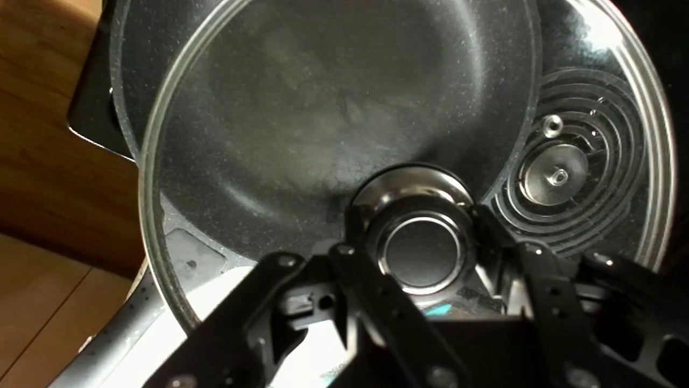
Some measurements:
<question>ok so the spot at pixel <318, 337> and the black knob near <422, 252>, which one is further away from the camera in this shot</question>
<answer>The spot at pixel <318, 337></answer>
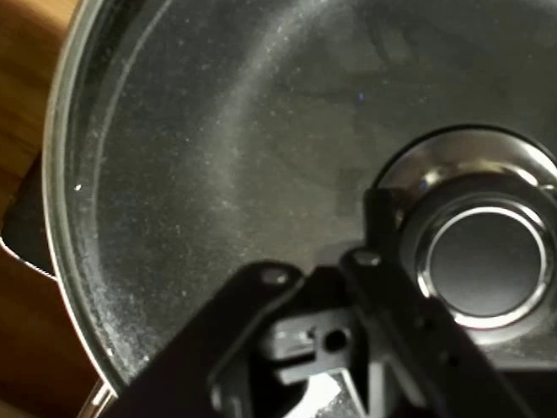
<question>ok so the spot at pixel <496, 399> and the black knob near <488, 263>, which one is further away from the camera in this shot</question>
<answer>The black knob near <488, 263></answer>
